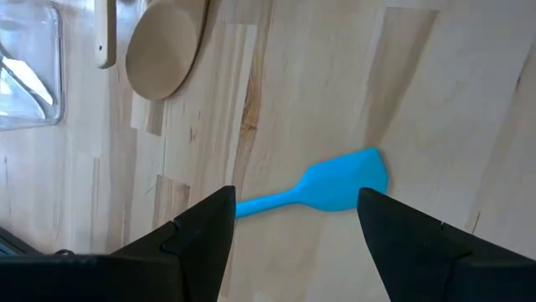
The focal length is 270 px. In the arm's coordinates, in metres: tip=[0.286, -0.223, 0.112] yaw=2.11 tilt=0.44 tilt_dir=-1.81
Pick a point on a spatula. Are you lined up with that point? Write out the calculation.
Spatula: at (343, 181)
Going straight down, the gripper lands at: (327, 173)
Gap right in the image ≈ 0.013 m
Gap up in the image ≈ -0.006 m
Image right, in the arm's axes = (cos(yaw), sin(yaw)) = (cos(2.11), sin(2.11)) = (-0.513, 0.858)
Image up, in the arm's axes = (-sin(yaw), cos(yaw)) = (-0.858, -0.513)
Move = gap right × image right + gap up × image up = 0.013 × (-0.513, 0.858) + (-0.006) × (-0.858, -0.513) = (-0.002, 0.014) m
Target = tip + move = (0.286, -0.223) + (-0.002, 0.014) = (0.284, -0.209) m
Length of the move = √((-0.002)² + 0.014²) = 0.014 m
Lined up (within 0.02 m)? 0.014 < 0.02, so yes
